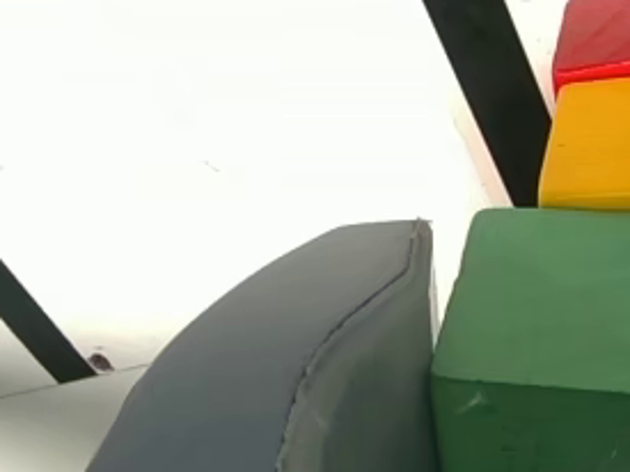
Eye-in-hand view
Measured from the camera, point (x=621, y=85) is 160 mm away.
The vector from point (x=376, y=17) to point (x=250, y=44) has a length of 35 mm.
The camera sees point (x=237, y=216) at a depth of 266 mm.
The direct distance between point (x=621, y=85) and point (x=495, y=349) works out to 75 mm.
